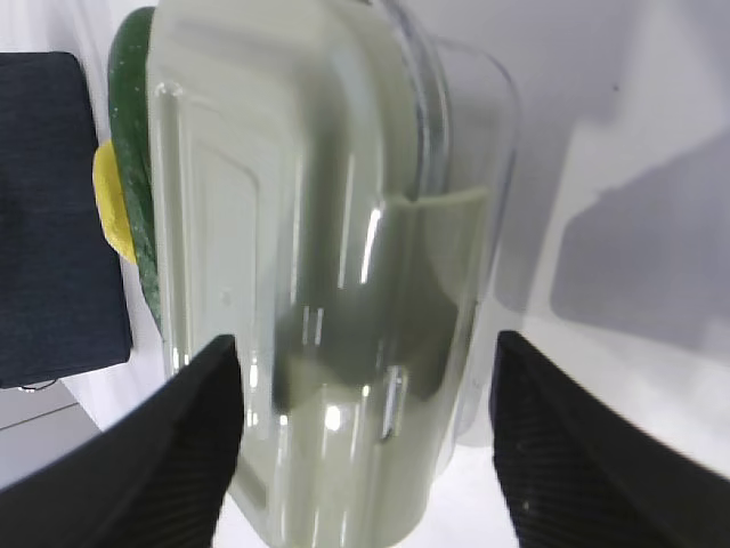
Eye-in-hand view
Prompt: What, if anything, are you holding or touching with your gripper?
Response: It's not clear that I'm holding anything, though a pale grey-green box sits between my fingers.

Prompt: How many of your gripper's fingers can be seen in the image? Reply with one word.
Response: Two

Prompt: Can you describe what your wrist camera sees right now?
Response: A glossy, pale grey-green box with rounded edges and a clear part along one side fills the middle of the view, between two dark, blurry gripper fingers. To its left are a long dark green object, something yellow and a dark navy item. They are all on a pale surface, with shadows on the right.

Prompt: Let me check the distance from pixel [332, 472] to pixel [180, 315]. Give it in m. Digits only.
Response: 0.068

Prompt: am i right that pixel [97, 23] is further from camera than the lunch box at [298, 228]
(Y/N)
Response: Y

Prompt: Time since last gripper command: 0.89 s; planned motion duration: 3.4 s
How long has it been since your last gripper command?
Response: 0.89 s

